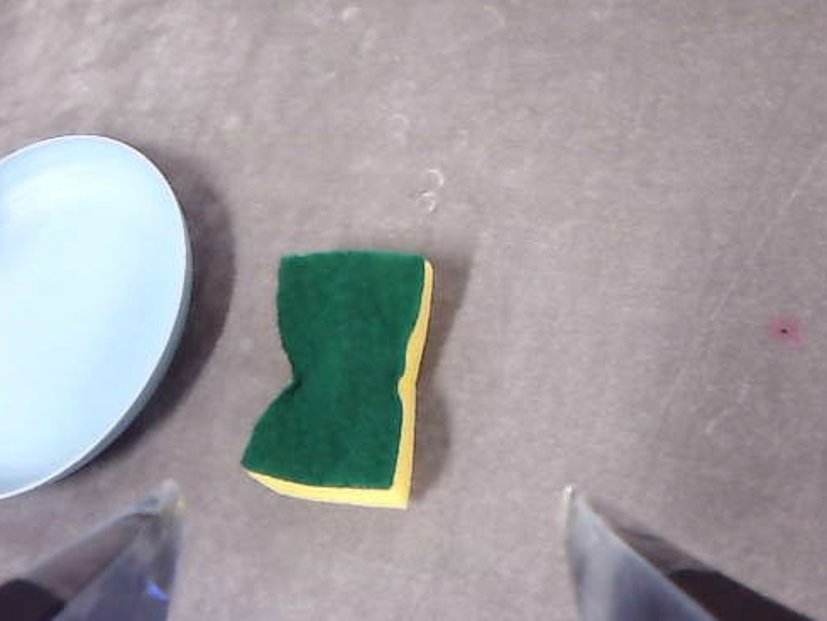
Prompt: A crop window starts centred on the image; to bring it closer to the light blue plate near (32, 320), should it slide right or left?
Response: left

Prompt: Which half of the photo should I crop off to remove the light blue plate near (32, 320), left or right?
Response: left

